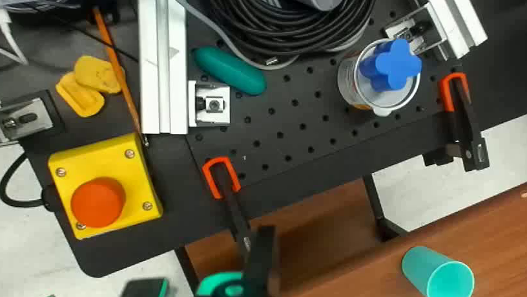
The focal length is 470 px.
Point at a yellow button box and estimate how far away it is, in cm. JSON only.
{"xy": [104, 184], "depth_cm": 41.6}
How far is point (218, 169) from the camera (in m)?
0.483
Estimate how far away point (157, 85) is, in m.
0.447
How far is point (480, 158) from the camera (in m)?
0.536
